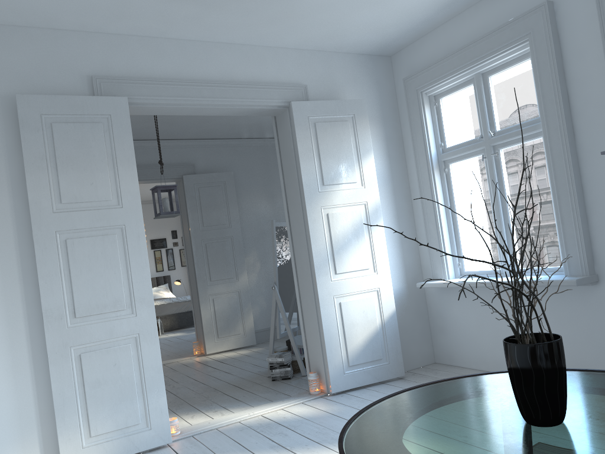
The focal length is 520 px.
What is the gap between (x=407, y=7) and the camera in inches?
151

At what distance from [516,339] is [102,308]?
255 centimetres

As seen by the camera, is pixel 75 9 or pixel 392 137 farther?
pixel 392 137

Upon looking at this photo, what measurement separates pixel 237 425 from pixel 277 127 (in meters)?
2.37

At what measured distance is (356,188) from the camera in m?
4.31

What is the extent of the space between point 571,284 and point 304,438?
6.27 ft

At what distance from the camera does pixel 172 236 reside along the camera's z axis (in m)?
12.4

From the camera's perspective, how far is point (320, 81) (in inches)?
173

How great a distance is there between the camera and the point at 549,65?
3396mm

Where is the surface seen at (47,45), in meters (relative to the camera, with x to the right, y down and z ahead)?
(-1.65, -1.24, 3.39)

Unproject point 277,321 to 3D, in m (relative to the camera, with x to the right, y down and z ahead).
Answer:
(-0.24, 0.82, 5.02)

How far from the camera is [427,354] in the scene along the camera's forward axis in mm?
4680

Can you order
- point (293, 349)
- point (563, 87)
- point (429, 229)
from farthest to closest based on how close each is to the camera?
1. point (293, 349)
2. point (429, 229)
3. point (563, 87)

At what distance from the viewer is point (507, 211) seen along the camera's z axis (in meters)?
3.94

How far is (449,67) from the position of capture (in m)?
4.12

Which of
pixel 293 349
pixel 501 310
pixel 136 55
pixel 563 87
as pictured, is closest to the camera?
pixel 563 87

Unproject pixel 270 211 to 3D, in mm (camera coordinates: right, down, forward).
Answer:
(-449, -350, 7435)

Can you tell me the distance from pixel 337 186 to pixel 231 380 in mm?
2239

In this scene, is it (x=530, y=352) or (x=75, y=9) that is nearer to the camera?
(x=530, y=352)

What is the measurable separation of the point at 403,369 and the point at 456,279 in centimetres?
86

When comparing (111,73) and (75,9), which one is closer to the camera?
(75,9)

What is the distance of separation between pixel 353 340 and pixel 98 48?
2833mm

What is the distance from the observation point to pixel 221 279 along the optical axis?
6862 mm
